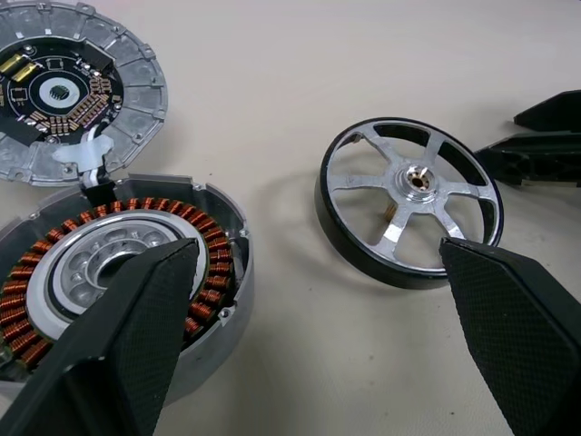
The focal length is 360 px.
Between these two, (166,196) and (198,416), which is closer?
(198,416)

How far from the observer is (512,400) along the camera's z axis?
0.234 feet

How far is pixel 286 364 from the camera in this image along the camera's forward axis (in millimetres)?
127

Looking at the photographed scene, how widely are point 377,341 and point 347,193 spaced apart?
83mm

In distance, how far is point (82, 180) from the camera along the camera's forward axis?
144 mm

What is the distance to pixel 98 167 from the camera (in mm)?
147

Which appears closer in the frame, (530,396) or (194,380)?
(530,396)

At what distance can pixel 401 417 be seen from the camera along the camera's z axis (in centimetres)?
11.6

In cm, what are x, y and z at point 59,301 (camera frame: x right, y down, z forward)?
(-7.4, 2.6, 11.2)

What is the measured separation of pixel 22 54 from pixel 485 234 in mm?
220

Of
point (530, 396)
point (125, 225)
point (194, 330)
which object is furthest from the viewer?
point (125, 225)

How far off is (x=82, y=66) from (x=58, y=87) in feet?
0.051

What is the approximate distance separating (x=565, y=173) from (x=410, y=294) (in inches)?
4.05

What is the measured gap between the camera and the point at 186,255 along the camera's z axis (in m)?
0.092

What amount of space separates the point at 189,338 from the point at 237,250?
0.037 metres

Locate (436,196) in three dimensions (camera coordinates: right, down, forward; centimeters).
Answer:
(6.3, -1.0, 15.7)

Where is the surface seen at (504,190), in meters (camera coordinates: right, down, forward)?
(0.120, -0.017, 0.202)

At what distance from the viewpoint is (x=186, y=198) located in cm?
15.4

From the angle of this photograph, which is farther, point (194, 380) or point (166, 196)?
point (166, 196)

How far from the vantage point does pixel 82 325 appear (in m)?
0.060

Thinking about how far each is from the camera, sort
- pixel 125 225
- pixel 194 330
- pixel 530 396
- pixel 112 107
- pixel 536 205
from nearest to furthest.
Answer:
pixel 530 396 < pixel 194 330 < pixel 125 225 < pixel 112 107 < pixel 536 205

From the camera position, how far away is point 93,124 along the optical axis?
0.513 feet

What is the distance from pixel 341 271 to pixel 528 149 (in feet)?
0.385
